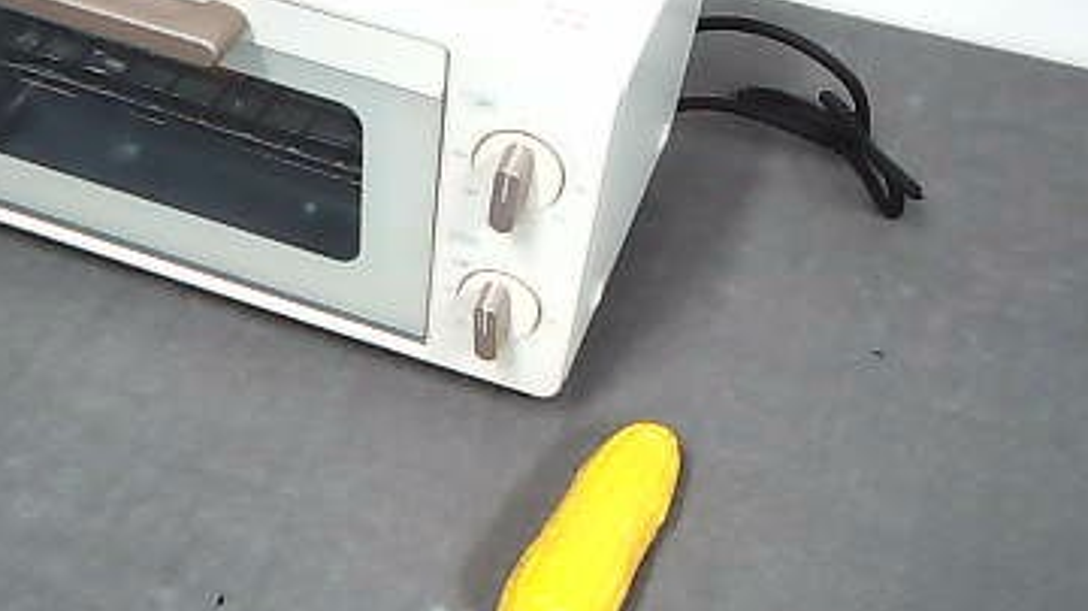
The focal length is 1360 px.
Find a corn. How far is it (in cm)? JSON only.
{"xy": [563, 594], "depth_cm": 53.2}
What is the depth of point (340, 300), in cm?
61.9
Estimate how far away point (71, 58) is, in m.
0.57
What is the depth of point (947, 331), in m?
0.70
